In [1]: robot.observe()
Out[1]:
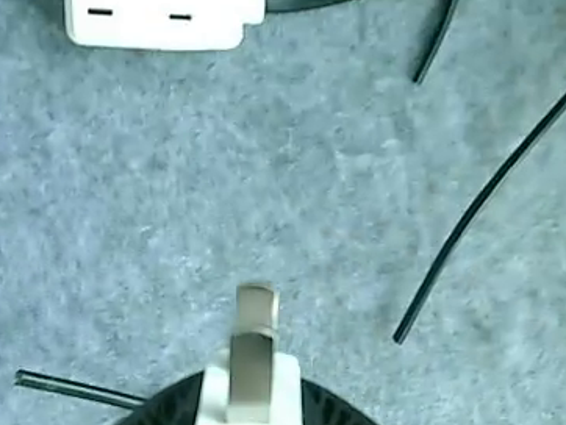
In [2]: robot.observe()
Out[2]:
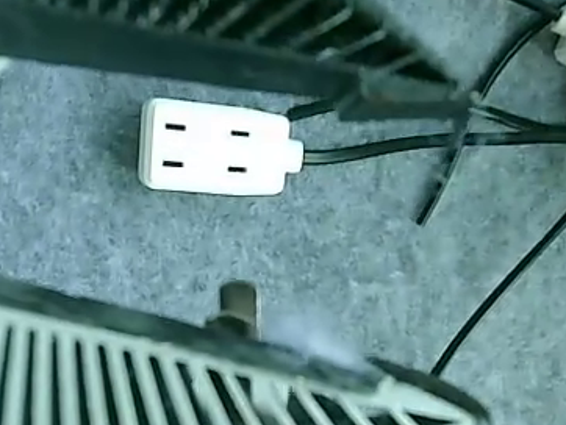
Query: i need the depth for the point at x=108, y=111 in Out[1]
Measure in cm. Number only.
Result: 23.1
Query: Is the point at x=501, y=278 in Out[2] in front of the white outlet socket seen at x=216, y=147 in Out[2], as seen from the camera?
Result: no
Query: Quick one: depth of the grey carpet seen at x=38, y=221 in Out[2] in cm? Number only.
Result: 25.7
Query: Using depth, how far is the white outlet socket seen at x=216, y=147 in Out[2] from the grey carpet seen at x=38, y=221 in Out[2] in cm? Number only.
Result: 7.0
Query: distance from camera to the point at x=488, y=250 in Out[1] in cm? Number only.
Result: 25.6
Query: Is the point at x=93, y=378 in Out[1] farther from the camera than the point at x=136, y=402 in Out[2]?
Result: yes
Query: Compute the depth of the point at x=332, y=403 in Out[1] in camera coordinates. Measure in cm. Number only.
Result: 11.7
